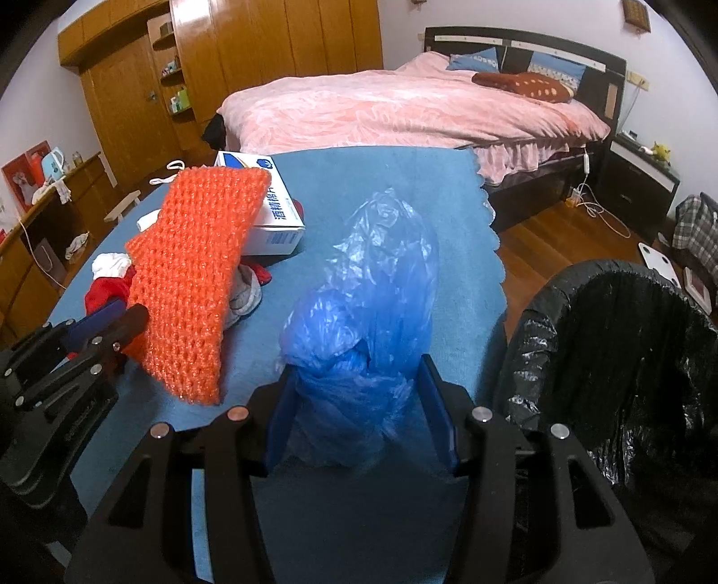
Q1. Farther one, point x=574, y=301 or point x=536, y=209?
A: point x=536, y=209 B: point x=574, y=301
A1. A

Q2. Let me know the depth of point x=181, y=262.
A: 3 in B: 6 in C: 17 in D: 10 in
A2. B

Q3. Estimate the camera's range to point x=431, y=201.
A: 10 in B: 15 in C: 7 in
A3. A

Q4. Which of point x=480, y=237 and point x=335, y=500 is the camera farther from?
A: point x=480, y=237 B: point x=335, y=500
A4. A

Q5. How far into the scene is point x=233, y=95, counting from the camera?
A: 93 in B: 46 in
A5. B

